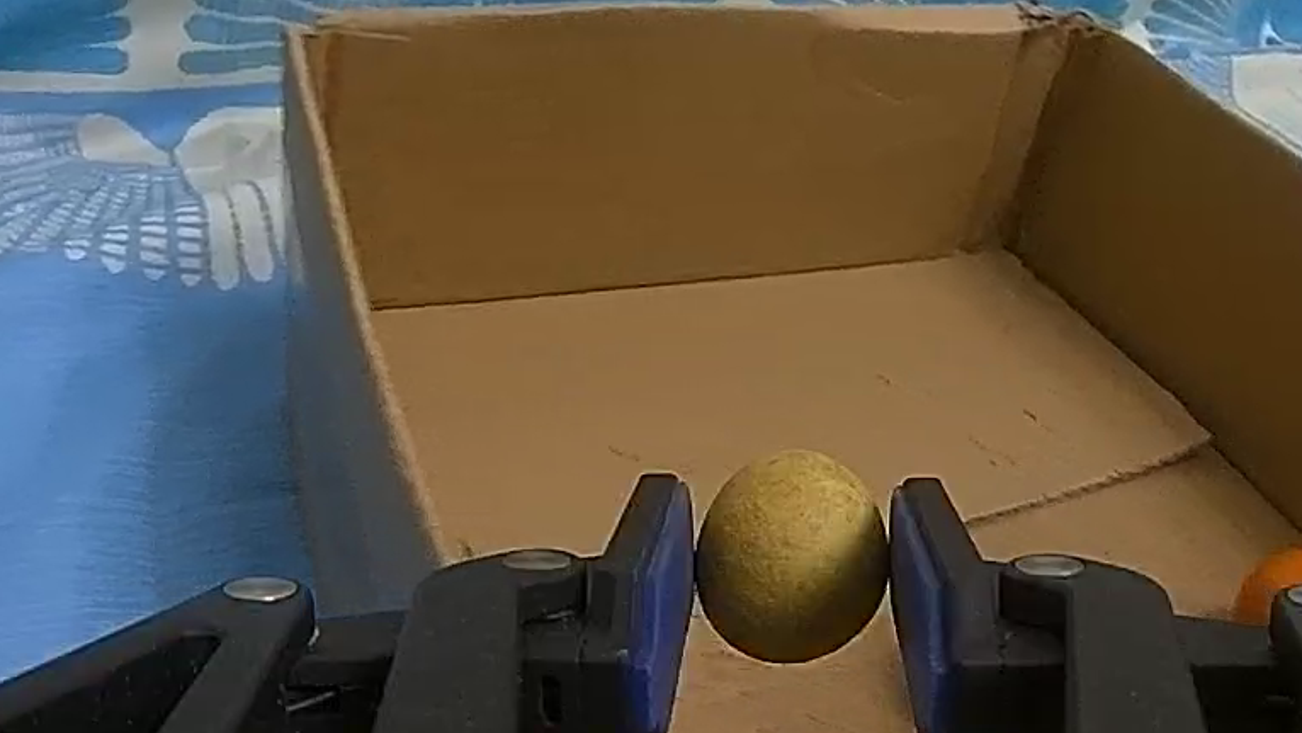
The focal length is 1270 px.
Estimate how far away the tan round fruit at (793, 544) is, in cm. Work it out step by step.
Real size ~ 2.4 cm
Edges: (793, 451), (793, 664)
Apparent size = 664 - 451 = 213 px
Distance = focal length * real size / apparent size = 1270 * 2.4 / 213 = 14.3 cm
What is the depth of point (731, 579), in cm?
13.5
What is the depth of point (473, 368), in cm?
38.3
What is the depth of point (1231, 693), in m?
0.093
